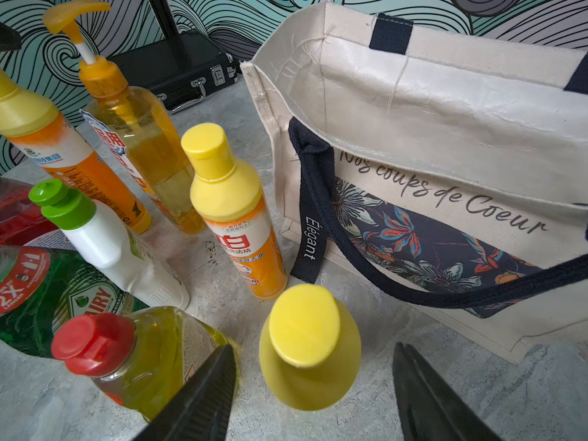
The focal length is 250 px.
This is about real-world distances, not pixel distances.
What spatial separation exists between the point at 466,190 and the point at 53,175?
433 millimetres

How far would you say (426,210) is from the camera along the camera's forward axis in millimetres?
212

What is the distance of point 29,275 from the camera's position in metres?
0.21

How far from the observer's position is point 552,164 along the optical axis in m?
0.22

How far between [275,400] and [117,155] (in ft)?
1.04

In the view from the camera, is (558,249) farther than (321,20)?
No

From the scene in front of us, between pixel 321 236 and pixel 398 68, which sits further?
pixel 321 236

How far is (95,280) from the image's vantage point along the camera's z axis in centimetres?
26.8

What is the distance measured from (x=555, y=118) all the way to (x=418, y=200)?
0.14 meters

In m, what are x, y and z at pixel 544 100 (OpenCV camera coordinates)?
(0.218, -0.097, 0.201)

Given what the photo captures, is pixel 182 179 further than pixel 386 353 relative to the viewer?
Yes

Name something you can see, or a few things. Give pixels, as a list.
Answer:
- yellow-capped bottle [309, 385]

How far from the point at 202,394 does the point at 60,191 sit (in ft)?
0.69

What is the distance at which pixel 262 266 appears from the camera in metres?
0.26

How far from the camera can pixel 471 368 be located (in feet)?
0.93

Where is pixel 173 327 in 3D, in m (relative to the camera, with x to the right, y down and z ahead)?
(-0.091, 0.076, 0.194)

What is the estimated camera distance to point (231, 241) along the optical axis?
211 millimetres

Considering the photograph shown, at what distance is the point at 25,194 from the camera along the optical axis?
25.3cm
